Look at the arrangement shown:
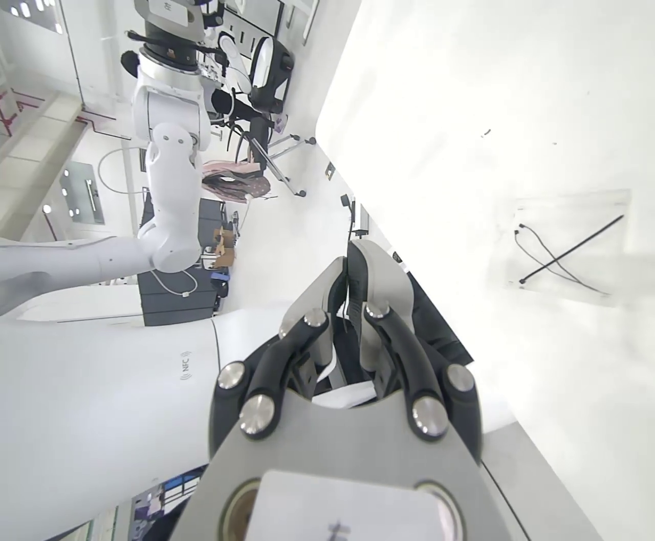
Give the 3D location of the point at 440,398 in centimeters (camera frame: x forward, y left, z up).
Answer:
(6.2, -2.6, -4.0)

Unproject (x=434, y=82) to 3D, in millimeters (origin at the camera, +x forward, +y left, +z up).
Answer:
(354, -136, 264)

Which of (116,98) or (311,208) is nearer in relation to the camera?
(311,208)

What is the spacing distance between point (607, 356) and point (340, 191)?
1.622m

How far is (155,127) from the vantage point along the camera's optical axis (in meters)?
0.362

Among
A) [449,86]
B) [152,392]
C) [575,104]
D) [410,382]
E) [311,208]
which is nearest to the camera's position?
[410,382]

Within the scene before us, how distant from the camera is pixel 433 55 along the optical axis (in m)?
0.358

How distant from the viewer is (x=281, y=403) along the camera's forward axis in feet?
0.198

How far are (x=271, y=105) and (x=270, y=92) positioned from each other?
13.2 centimetres

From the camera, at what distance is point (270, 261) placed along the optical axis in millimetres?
2803

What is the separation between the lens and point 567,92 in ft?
0.759

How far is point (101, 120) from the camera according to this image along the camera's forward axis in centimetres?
458.3

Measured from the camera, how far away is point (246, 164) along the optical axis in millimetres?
1829

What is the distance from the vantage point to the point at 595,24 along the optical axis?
21.4 cm

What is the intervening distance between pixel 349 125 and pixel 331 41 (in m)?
1.972

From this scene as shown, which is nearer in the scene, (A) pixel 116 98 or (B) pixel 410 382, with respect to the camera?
(B) pixel 410 382

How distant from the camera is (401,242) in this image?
1.288 ft

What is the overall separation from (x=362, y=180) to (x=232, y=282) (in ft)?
15.293

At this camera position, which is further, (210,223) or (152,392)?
(210,223)

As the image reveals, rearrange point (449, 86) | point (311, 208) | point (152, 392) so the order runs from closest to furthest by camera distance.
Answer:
point (152, 392) → point (449, 86) → point (311, 208)

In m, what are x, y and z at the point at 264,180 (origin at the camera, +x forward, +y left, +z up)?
(2.023, 0.733, 0.644)

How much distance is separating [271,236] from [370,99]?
2.532 m

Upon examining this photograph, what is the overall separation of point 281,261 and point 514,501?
2.322 meters
